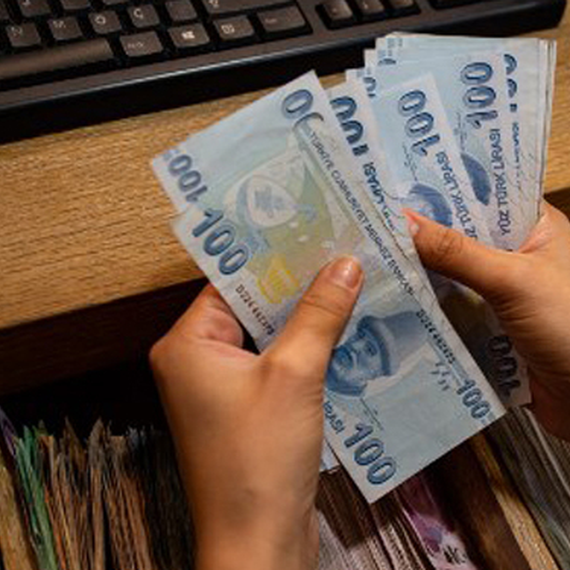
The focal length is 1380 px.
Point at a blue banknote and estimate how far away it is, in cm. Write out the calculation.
Pixel: (281, 245)
Endpoints: (224, 120), (440, 455)
Span in the image = √((440 − 224)² + (455 − 120)²) = 399 px
True span ≈ 15.1 cm
Depth = focal length × true span / span in the image = 1380 × 15.1 / 399 = 52.2 cm
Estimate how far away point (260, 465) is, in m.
0.498
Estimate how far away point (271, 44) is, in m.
0.586
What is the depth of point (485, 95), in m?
0.551
